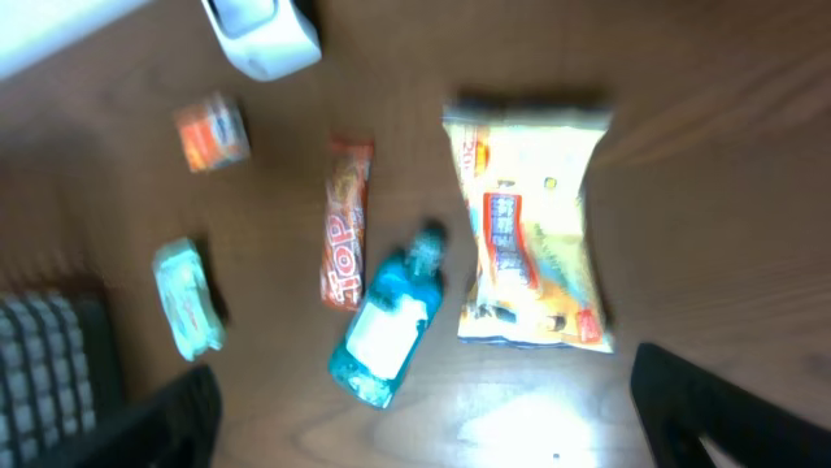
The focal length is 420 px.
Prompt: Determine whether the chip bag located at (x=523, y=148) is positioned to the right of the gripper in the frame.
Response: yes

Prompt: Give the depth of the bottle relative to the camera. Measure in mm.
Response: 392

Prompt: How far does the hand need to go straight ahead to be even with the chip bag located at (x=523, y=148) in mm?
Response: 272

